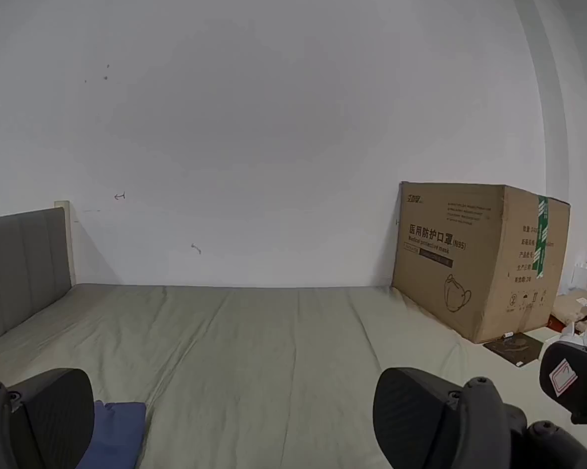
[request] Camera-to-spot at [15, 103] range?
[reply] 31.3in
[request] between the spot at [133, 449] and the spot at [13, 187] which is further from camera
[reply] the spot at [13, 187]
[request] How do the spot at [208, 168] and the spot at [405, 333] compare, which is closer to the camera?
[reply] the spot at [405, 333]
